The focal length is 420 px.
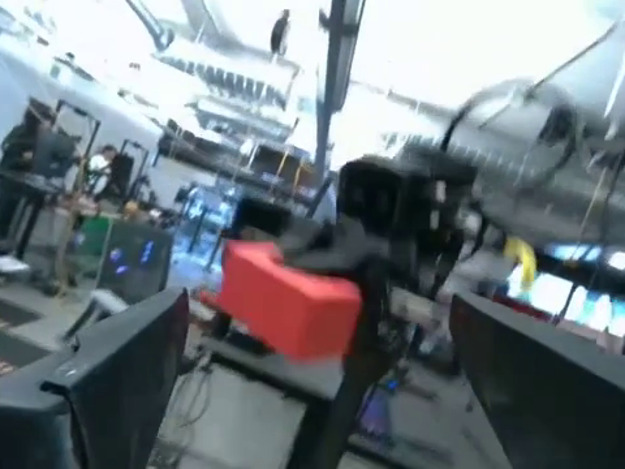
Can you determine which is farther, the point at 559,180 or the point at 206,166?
the point at 206,166

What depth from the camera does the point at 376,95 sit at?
4.058 m

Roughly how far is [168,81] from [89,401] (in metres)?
4.915

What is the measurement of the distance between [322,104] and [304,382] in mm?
2338

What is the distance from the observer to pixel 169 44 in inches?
162.88

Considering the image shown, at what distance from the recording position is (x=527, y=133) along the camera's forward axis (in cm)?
391.3

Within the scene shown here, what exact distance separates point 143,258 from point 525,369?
2.294 meters

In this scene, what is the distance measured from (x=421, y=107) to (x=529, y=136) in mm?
991

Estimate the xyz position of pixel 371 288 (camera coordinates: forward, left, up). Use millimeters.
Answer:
(239, -33, -30)

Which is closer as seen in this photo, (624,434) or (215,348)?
(624,434)

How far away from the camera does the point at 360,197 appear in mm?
281

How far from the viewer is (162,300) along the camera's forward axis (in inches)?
3.58

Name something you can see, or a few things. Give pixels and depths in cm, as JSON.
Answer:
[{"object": "block", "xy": [289, 300], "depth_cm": 16.7}]

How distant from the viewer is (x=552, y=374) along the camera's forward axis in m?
0.076

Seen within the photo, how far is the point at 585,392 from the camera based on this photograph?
69 mm

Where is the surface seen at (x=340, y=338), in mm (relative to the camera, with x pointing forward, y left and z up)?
(178, -11, -43)

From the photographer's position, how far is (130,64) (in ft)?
14.469

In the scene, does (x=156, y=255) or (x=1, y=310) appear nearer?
(x=156, y=255)
